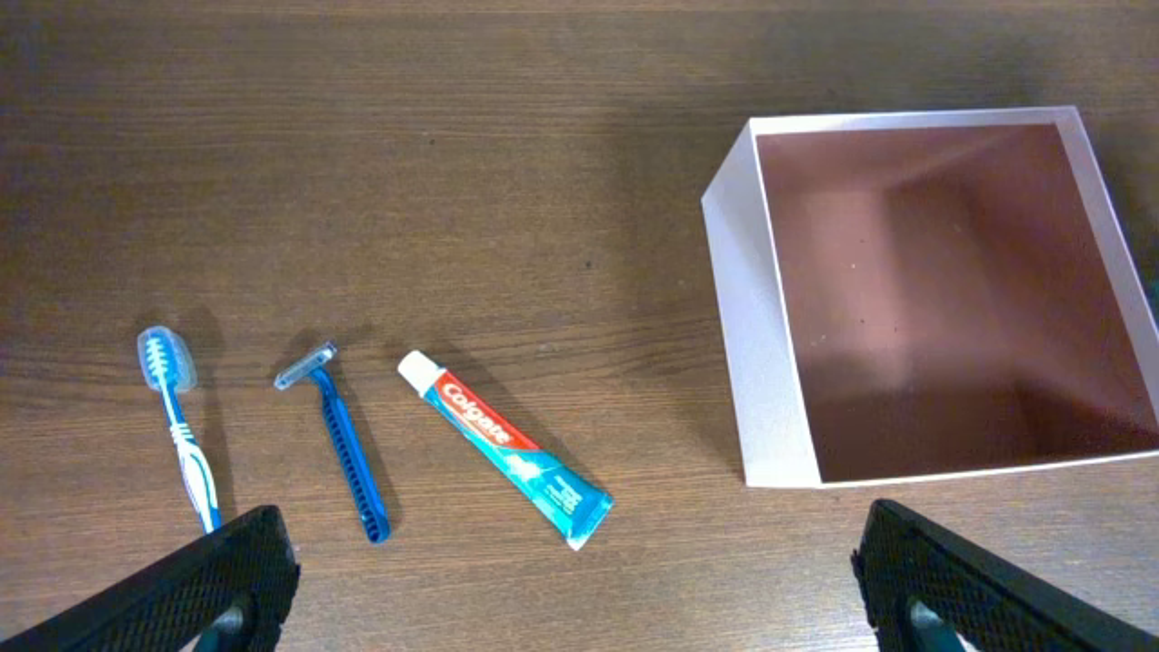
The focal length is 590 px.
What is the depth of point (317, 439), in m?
0.340
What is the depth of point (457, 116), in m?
0.400
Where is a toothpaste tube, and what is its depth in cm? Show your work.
Location: (573, 504)
Edges: (420, 352), (595, 527)
Size in pixels = √((595 - 420)² + (527 - 352)²) = 247 px
Physical size ≈ 14.1 cm
Depth = focal length × physical size / size in pixels = 590 × 14.1 / 247 = 33.7 cm
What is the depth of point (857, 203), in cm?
40.2
